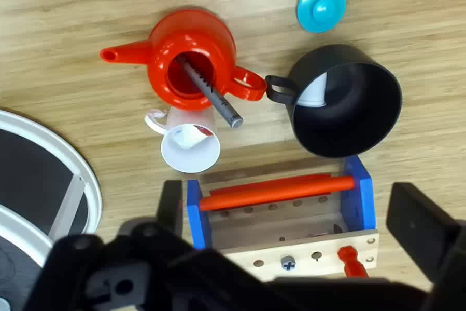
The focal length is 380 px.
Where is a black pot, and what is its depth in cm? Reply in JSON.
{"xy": [340, 128], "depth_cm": 51.5}
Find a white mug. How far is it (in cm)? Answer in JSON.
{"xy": [190, 146], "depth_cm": 50.3}
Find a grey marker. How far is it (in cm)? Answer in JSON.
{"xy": [220, 103], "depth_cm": 39.5}
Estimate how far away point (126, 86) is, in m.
0.512
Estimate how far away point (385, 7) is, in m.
0.465
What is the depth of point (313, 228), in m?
0.608
